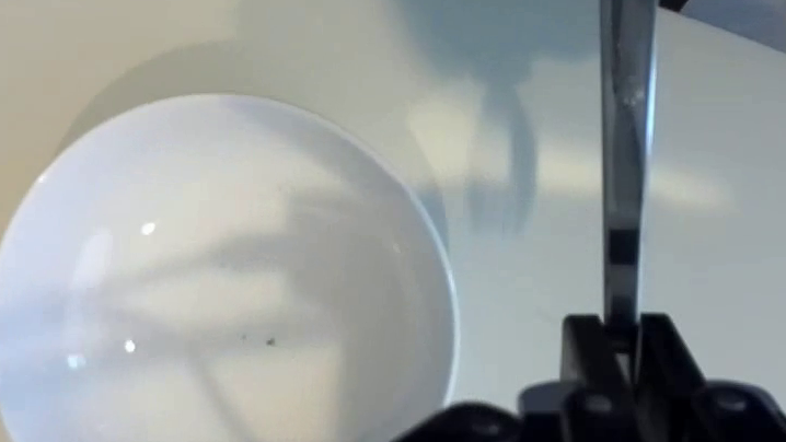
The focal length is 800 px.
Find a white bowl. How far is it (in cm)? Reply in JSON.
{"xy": [222, 324], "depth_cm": 34.3}
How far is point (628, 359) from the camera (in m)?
0.163
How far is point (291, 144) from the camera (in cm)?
31.7
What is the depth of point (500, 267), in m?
0.348
